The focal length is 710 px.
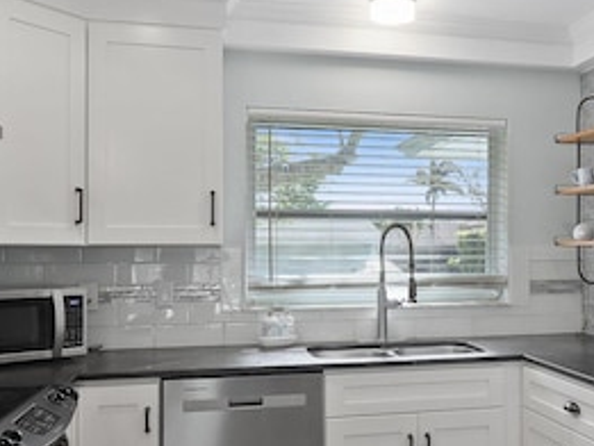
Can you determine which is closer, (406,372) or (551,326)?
(406,372)

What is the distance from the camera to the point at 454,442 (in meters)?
2.99

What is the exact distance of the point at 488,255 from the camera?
12.4 ft

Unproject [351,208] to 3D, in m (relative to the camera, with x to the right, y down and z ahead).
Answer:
(0.30, -0.07, 3.68)

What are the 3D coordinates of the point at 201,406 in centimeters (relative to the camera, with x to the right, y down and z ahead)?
(-36, 73, 287)

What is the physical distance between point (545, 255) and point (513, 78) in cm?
99

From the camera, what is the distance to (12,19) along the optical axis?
2.98 m

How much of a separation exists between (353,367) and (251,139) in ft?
4.30

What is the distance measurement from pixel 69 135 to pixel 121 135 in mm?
204

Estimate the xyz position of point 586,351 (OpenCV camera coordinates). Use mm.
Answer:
(1329, 591, 3084)

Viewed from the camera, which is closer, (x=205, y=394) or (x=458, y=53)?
(x=205, y=394)

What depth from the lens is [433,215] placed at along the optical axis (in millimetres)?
3731

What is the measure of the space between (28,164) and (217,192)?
2.44 ft

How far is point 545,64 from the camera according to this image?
145 inches

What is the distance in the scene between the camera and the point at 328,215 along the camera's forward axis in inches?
144

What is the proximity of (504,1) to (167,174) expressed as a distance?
174 cm

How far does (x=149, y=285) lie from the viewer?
3490mm

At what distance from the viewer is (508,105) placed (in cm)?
378

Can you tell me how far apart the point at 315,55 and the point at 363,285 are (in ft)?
3.92

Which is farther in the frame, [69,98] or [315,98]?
[315,98]

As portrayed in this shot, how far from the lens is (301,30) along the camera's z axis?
3.54 m
